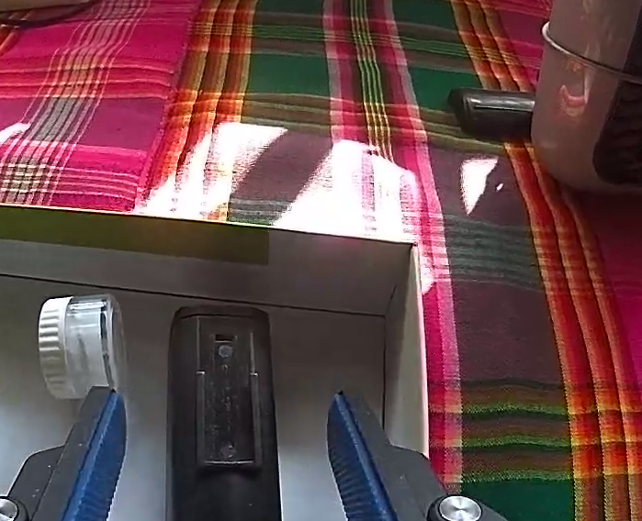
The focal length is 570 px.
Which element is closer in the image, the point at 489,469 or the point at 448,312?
the point at 489,469

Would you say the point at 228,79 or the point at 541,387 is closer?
the point at 541,387

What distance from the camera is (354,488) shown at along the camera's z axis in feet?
0.321

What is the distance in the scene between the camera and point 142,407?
0.471 feet

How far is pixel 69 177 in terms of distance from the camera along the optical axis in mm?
192

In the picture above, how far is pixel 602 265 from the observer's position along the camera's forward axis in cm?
19.5

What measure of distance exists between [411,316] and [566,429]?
0.067 m

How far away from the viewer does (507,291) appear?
183mm

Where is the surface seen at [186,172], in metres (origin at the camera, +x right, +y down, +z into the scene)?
(-0.048, -0.032, 0.200)

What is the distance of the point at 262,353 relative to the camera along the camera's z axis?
0.450 feet

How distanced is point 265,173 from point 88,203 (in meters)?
0.064

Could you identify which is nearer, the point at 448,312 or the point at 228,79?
the point at 448,312

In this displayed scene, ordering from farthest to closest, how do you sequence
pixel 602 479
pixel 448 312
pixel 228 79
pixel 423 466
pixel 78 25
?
1. pixel 78 25
2. pixel 228 79
3. pixel 448 312
4. pixel 602 479
5. pixel 423 466

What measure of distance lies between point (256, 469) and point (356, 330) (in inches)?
2.29

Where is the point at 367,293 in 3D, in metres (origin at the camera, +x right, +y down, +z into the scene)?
(0.013, 0.009, 0.159)

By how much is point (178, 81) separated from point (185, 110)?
0.079 feet

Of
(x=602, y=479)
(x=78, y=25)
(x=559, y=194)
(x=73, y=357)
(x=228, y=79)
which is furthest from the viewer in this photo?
(x=78, y=25)

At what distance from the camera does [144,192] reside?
0.193 m

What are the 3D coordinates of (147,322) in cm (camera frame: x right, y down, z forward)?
(-5.0, 1.8, 15.9)

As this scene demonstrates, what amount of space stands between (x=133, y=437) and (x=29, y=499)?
0.203 ft

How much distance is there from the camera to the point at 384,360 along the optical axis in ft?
0.524

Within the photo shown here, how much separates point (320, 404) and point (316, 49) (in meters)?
0.180

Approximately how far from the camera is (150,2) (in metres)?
0.282
